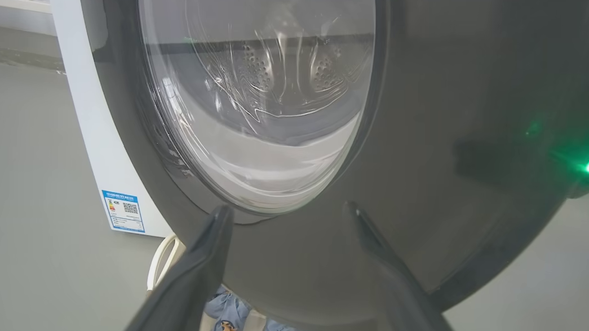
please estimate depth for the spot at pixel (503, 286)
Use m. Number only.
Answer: 0.680
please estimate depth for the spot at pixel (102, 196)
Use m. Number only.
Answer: 0.517
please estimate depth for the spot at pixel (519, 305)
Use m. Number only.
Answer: 0.645
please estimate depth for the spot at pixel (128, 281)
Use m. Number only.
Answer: 0.515
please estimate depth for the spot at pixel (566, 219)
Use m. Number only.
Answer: 0.972
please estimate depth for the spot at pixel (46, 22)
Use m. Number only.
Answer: 1.113
